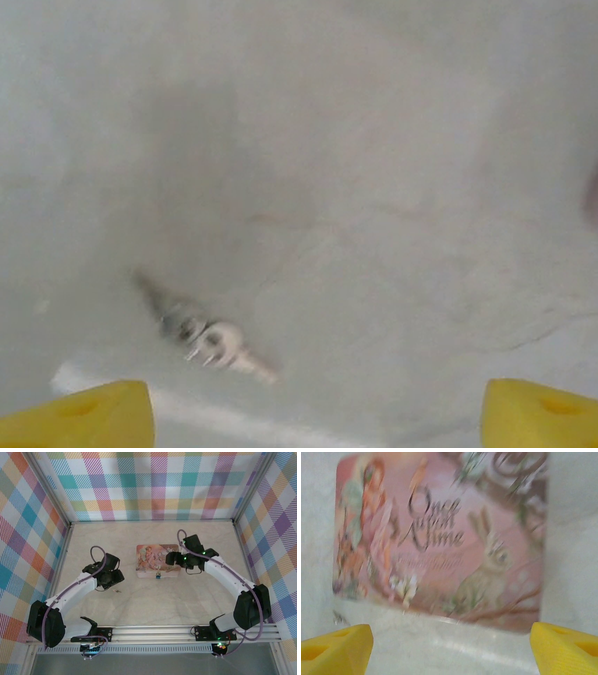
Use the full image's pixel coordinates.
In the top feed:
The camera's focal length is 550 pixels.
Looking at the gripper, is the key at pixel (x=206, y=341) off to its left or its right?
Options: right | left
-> left
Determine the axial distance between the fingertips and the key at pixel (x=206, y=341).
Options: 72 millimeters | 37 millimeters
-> 72 millimeters
